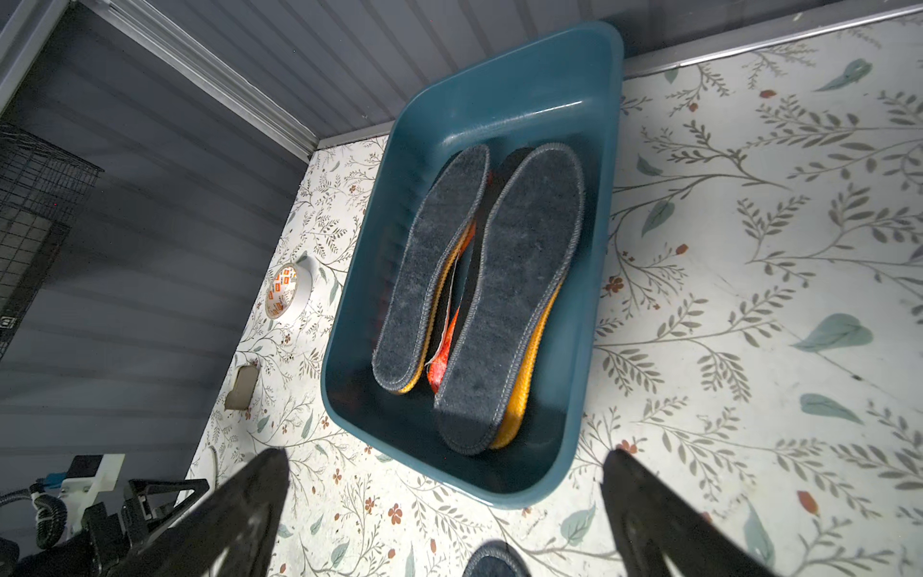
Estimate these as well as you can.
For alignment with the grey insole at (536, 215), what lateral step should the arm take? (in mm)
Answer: right 75 mm
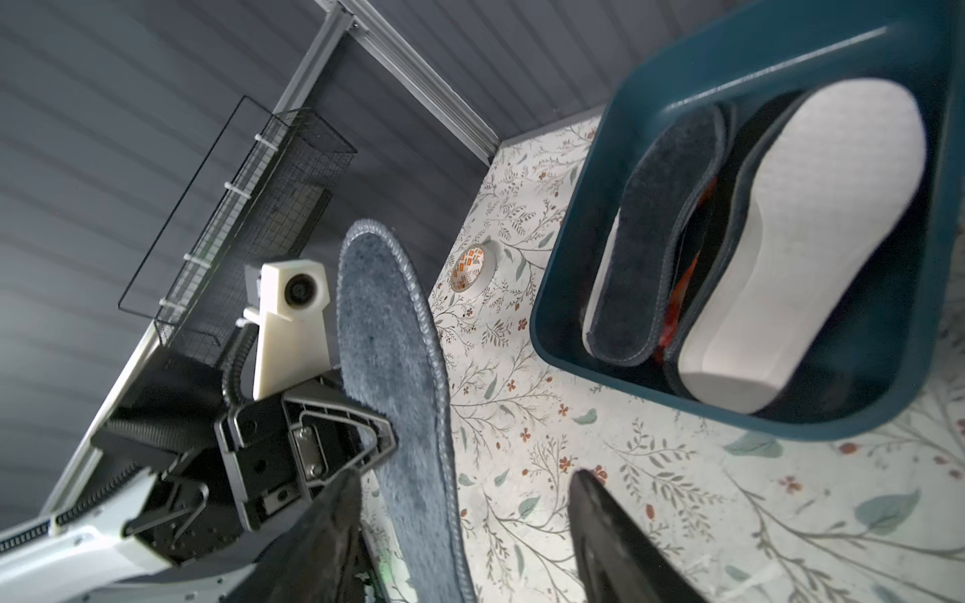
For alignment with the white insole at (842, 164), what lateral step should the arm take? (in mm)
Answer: right 255 mm
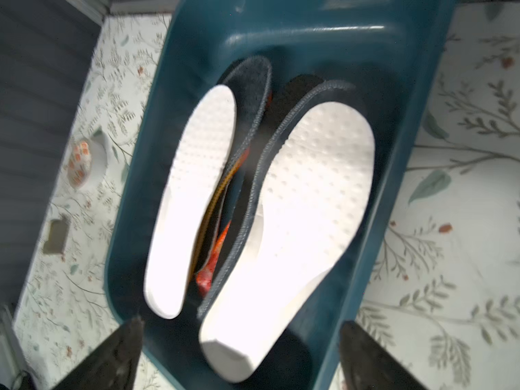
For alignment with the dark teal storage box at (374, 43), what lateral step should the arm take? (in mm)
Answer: right 114 mm
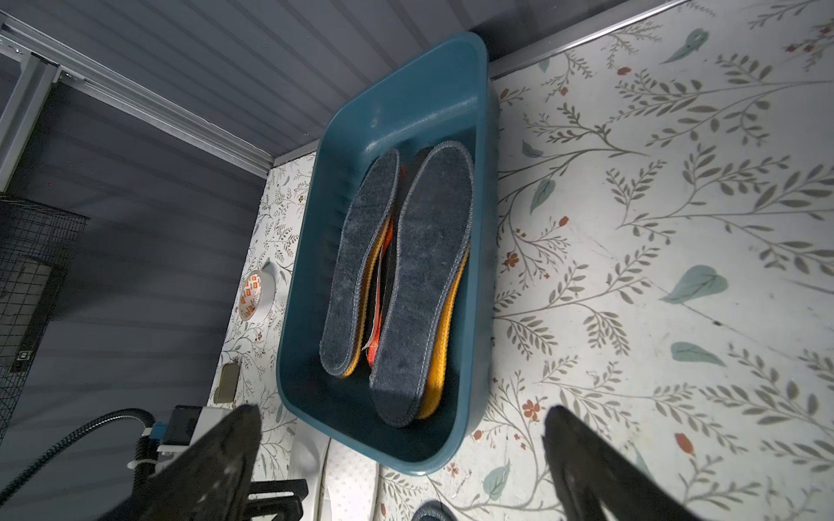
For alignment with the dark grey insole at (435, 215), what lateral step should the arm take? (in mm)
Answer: right 29 mm
